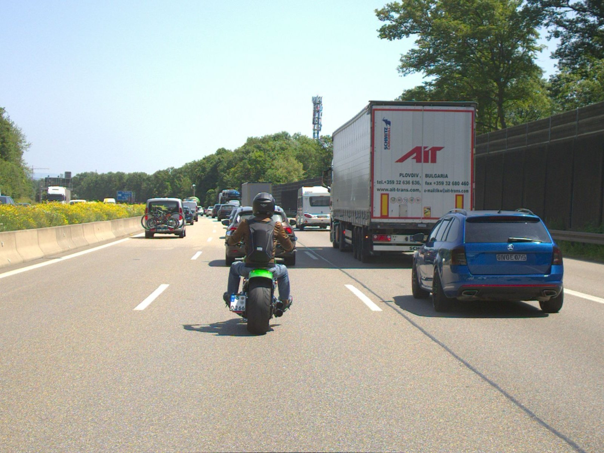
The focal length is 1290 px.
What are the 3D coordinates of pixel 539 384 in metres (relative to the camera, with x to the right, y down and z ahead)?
(2.05, 1.36, 11.18)

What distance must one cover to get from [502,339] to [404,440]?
689 centimetres

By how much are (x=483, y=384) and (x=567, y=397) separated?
3.01 feet

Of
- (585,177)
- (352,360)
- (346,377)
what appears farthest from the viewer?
(585,177)

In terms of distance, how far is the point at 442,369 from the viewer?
12224mm

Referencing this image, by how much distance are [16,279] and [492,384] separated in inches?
632

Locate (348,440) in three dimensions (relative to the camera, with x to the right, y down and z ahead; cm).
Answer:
(30, 138, 842)

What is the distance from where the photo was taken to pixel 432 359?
12809mm

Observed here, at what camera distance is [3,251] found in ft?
98.6

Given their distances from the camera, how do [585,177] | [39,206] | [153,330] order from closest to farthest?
1. [153,330]
2. [39,206]
3. [585,177]

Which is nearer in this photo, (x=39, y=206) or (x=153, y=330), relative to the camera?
(x=153, y=330)

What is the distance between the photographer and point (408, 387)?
10777 mm

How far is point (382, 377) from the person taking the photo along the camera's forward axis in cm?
1146

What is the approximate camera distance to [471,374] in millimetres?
11860

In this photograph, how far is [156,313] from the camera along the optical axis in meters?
18.0

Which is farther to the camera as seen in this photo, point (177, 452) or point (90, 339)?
point (90, 339)

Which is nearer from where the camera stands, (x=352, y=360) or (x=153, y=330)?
(x=352, y=360)

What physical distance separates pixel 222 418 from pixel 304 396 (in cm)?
125

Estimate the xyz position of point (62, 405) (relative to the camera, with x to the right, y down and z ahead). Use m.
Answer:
(-1.82, 1.35, 9.82)

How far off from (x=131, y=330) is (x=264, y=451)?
7753 mm

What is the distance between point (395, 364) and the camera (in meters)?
12.5

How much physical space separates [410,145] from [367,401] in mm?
21202

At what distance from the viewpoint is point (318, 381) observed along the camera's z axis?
11.3 m
